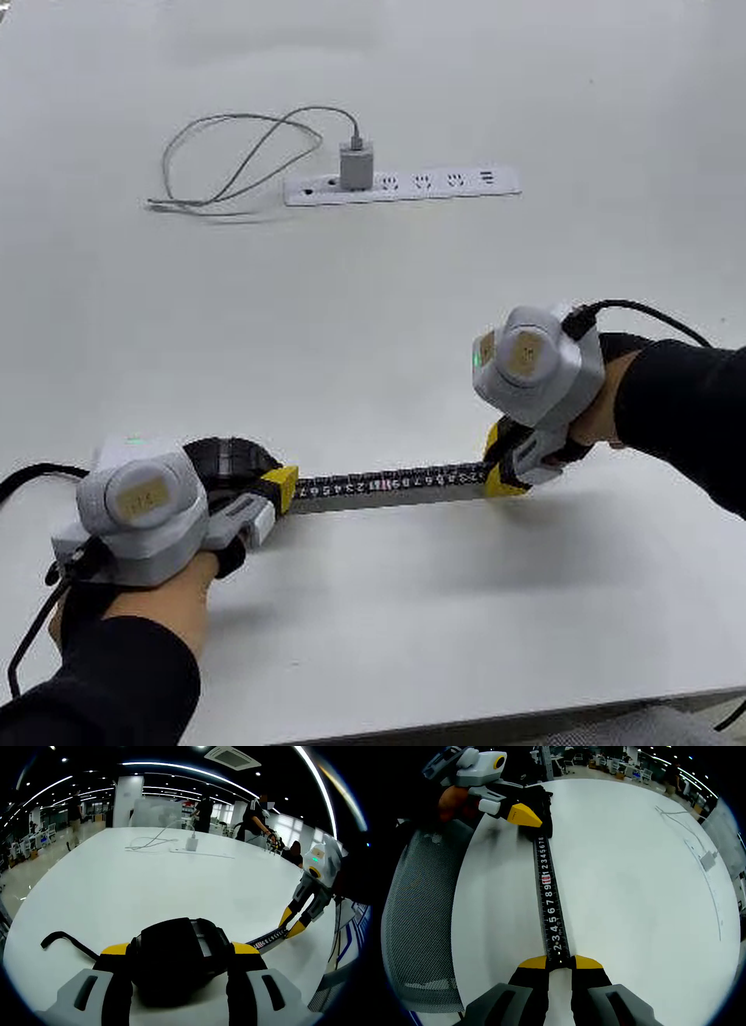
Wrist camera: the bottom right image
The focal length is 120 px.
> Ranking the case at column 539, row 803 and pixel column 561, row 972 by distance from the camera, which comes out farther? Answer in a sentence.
From the camera's viewpoint, the farther of the case at column 539, row 803 and pixel column 561, row 972 is the case at column 539, row 803.
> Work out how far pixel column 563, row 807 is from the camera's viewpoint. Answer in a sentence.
Pixel column 563, row 807 sits 22.7 centimetres from the camera.
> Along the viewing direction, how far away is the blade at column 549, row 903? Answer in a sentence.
The distance between the lens and the blade at column 549, row 903 is 12.2 centimetres.
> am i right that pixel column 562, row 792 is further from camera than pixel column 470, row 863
yes
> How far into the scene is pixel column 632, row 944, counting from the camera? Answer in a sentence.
From the lens, pixel column 632, row 944 is about 11.9 centimetres away.
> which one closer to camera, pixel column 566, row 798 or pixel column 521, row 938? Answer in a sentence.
Between pixel column 566, row 798 and pixel column 521, row 938, the lens is nearest to pixel column 521, row 938.
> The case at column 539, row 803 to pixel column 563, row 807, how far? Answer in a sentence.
Measured point to point, the case at column 539, row 803 and pixel column 563, row 807 are 10.2 centimetres apart.
